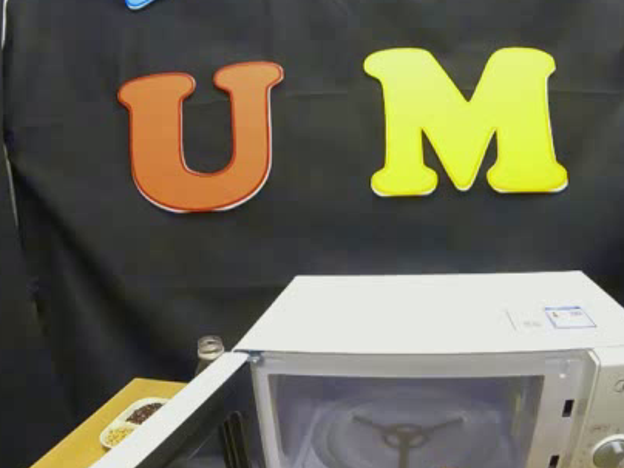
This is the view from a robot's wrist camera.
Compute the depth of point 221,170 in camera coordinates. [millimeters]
About 835 millimeters.

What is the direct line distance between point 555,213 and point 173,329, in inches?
About 28.3 inches.

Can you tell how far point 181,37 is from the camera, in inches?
About 32.1 inches.

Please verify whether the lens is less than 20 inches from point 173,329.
No.

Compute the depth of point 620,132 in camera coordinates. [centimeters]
About 73.4 centimeters.

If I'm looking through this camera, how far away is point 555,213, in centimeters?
About 77.4 centimeters.

